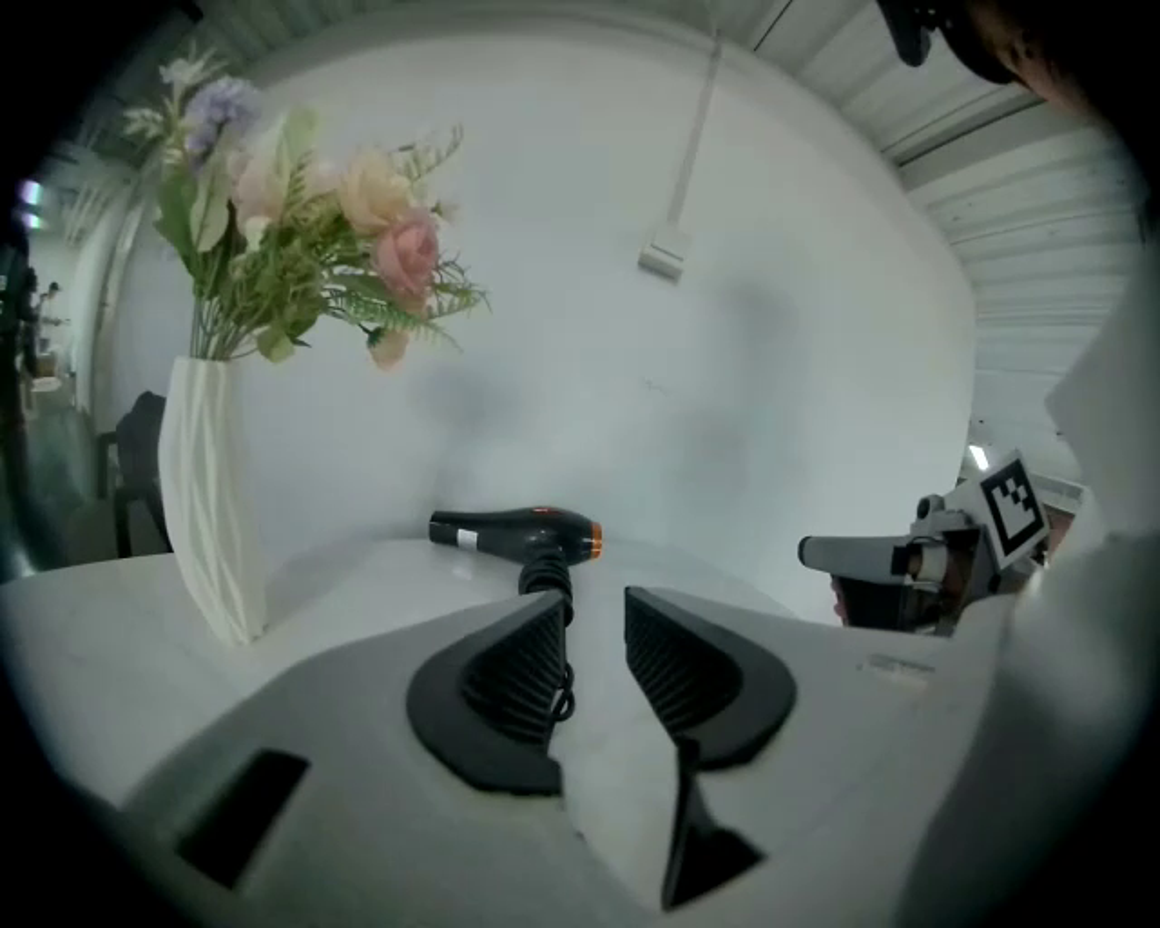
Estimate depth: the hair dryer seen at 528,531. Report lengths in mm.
350 millimetres from the camera.
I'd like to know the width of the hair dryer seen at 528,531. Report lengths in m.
Best guess: 0.068 metres.
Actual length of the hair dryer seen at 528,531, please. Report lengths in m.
around 0.241 metres
